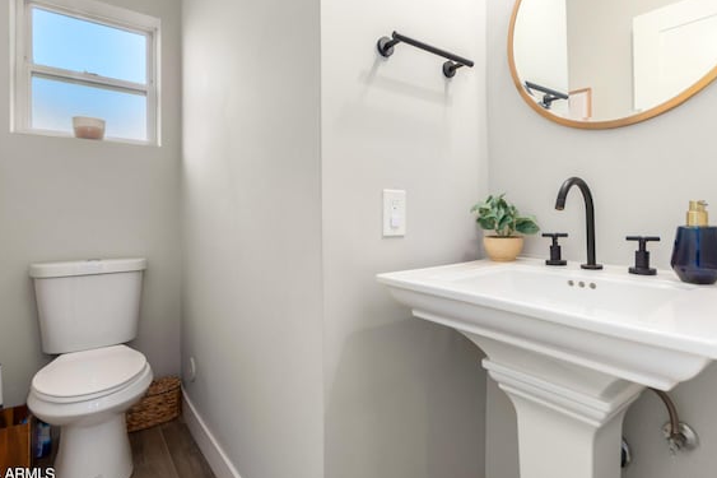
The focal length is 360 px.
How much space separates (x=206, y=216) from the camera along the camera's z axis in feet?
5.57

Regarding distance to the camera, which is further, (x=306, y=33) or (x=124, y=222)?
(x=124, y=222)

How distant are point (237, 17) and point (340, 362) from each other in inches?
49.4

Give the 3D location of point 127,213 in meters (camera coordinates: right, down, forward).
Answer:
(-1.22, -0.14, 1.96)

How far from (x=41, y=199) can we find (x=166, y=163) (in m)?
0.56

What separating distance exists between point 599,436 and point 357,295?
61 centimetres

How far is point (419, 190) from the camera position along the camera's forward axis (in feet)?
3.53

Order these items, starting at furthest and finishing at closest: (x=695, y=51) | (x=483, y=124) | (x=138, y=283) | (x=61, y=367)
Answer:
(x=138, y=283), (x=61, y=367), (x=483, y=124), (x=695, y=51)

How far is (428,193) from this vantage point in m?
1.10

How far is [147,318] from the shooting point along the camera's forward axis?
2.05 metres

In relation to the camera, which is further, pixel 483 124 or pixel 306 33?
pixel 483 124

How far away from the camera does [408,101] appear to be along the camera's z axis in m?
1.04

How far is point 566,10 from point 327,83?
80cm

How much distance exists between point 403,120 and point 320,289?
54cm

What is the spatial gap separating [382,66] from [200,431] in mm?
1768

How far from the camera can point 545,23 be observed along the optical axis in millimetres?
1106

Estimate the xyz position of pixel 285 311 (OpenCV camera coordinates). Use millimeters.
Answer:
(-209, 209, 1069)

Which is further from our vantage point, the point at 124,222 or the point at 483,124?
the point at 124,222

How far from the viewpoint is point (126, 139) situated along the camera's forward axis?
2.02 metres

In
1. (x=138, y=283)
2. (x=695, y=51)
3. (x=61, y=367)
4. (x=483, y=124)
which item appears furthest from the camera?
(x=138, y=283)

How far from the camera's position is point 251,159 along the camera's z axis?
125 centimetres

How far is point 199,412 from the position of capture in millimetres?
1808

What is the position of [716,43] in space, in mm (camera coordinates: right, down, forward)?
(825, -450, 781)
